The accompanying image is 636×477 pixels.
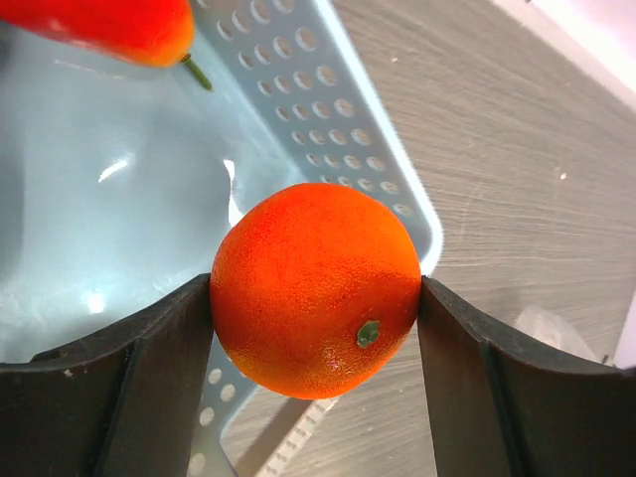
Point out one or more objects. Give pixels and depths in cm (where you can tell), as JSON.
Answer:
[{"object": "orange toy fruit", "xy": [317, 288], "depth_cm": 11.4}, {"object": "red fruit", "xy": [109, 25]}, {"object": "light-blue basket", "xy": [328, 94], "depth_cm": 16.5}]

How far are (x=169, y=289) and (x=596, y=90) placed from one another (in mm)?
480

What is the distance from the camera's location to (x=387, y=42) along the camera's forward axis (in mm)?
248

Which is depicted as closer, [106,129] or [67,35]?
[67,35]

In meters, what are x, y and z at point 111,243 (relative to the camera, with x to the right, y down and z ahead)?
(-0.097, 0.002, 0.182)

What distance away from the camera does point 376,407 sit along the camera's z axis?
1.080 feet

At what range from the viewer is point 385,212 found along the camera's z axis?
0.440ft

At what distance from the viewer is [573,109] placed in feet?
1.32

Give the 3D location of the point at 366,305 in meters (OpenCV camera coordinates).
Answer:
(0.014, 0.020, 0.117)

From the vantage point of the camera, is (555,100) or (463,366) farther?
(555,100)

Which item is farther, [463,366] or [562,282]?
[562,282]

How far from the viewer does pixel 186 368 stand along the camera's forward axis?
0.378ft

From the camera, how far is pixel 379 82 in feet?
0.83

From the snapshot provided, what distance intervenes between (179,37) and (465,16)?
0.724ft

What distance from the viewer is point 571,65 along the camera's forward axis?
381 millimetres

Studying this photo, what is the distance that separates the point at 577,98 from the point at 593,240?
210 mm

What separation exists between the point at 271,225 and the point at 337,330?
0.124ft

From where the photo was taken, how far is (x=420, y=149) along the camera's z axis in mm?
287
